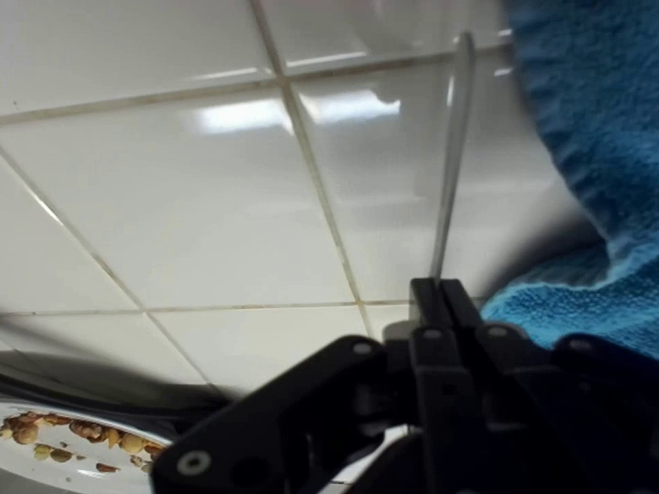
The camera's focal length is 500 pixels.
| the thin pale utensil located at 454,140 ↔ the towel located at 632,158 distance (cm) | 5 |
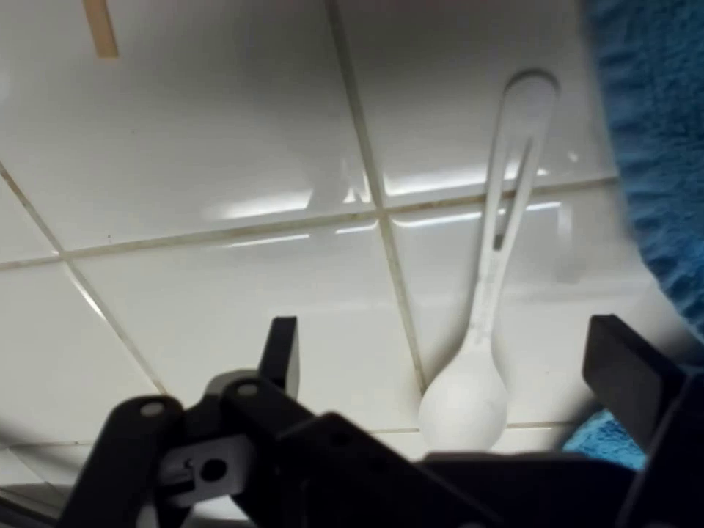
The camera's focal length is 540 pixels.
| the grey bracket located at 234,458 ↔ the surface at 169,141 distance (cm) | 9 |
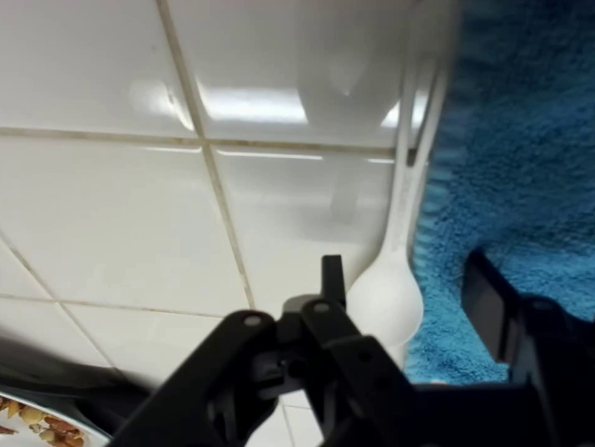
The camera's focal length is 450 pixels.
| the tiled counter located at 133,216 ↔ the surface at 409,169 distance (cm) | 11 |
